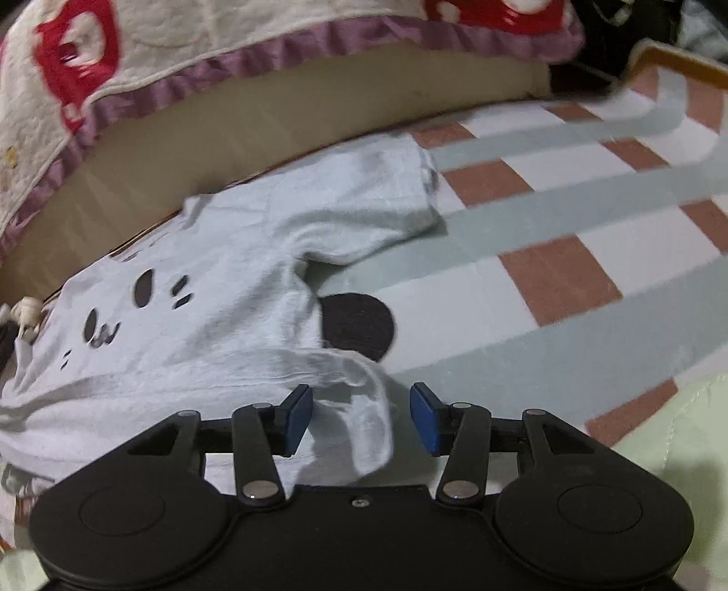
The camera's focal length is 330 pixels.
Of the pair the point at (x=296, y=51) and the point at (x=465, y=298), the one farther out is the point at (x=296, y=51).
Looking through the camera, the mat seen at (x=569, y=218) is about 22.5cm away.
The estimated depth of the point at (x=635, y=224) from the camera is 20.0cm.
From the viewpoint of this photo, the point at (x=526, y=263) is 21.2cm away.
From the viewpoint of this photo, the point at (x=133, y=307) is 32.5cm away.
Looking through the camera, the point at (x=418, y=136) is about 38.6cm away.
